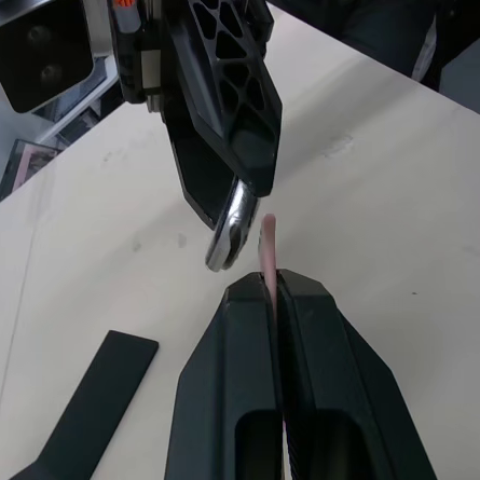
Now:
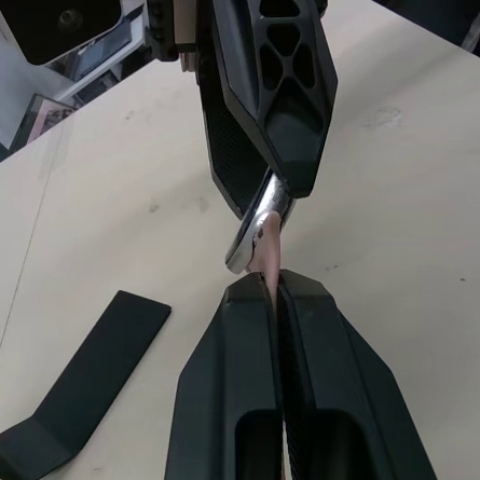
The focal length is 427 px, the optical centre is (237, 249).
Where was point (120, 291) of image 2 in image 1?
[110, 331]
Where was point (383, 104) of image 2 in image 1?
[337, 131]
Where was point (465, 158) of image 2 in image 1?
[410, 178]
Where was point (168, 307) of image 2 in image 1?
[156, 343]
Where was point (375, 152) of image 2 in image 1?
[332, 178]
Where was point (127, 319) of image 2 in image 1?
[119, 358]
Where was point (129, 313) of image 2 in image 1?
[120, 351]
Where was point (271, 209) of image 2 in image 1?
moved
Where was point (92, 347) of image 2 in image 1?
[87, 389]
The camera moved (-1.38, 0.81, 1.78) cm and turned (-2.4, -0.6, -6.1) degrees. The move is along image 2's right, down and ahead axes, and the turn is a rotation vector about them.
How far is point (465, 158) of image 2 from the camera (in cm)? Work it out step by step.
In image 1: (410, 178)
Lens distortion: small
Without the rotation = (410, 178) rotated by (2.4, 0.6, 6.1) degrees = (424, 178)
Shift in x = 424 − 465 = -41 px
Pixels from centre = 424 − 237 = 187 px
Depth = (focal length × move right − pixels from centre × move ahead) / shift = (427 × (-1.38) − 187 × 1.78) / (-41) = (-589.26 − 332.86) / (-41) = -922.12 / (-41) = 22.5 cm
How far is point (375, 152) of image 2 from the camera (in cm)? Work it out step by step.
In image 1: (332, 178)
Lens distortion: small
Without the rotation = (332, 178) rotated by (2.4, 0.6, 6.1) degrees = (345, 170)
Shift in x = 345 − 375 = -30 px
Pixels from centre = 345 − 237 = 108 px
Depth = (focal length × move right − pixels from centre × move ahead) / shift = (427 × (-1.38) − 108 × 1.78) / (-30) = (-589.26 − 192.24) / (-30) = -781.5 / (-30) = 26.1 cm
